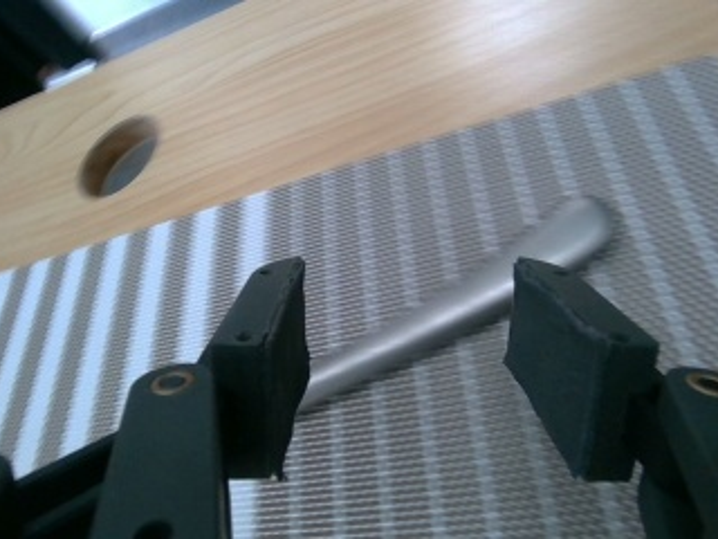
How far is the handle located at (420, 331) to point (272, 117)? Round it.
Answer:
12 centimetres
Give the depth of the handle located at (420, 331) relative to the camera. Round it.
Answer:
14 centimetres
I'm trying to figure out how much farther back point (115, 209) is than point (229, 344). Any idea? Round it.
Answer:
15 centimetres
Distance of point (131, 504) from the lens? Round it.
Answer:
5 centimetres
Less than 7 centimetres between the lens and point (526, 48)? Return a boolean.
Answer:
false
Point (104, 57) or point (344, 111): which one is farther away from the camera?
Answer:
point (104, 57)
